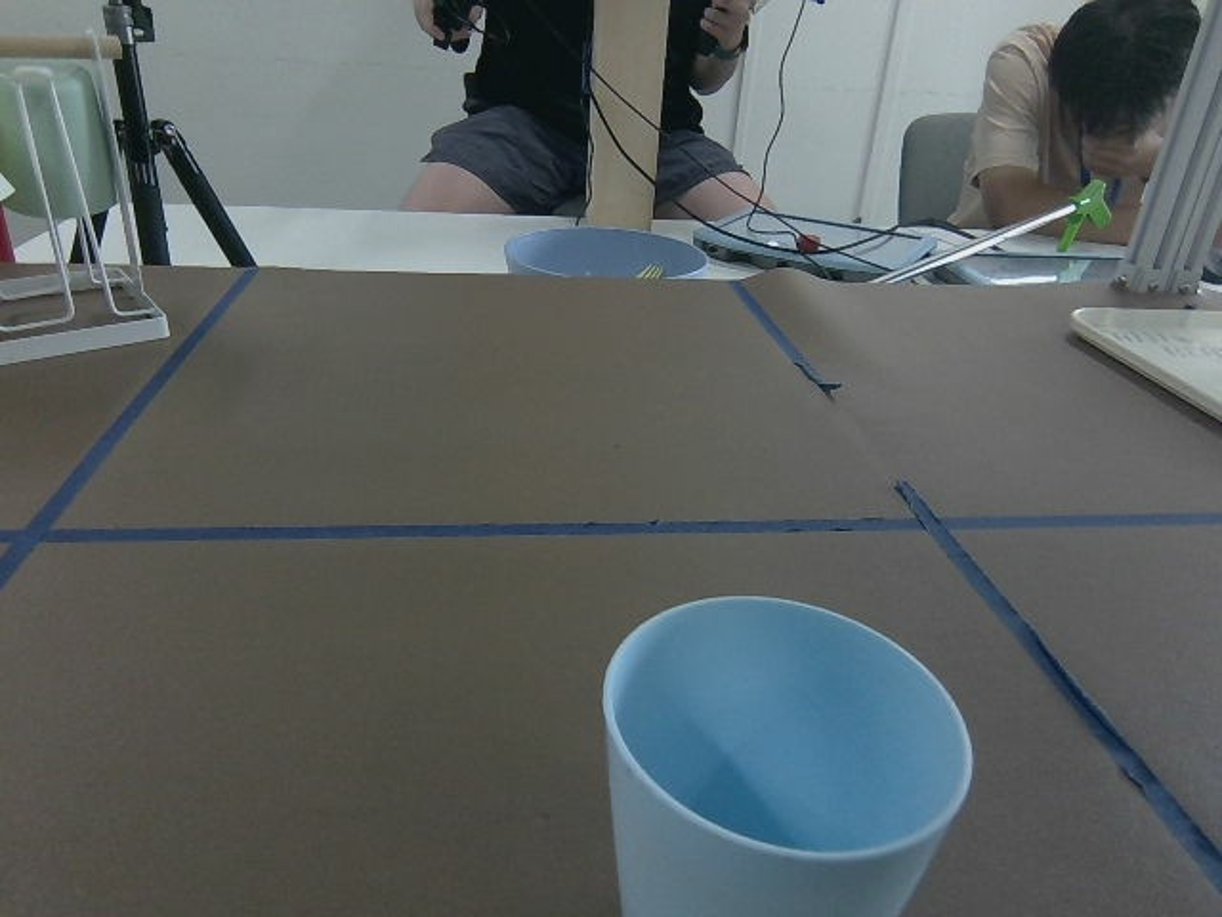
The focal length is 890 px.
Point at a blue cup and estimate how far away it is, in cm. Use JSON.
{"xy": [791, 755], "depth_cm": 22.7}
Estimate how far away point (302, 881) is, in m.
0.240
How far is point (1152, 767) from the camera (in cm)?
29.6
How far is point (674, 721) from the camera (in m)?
0.221
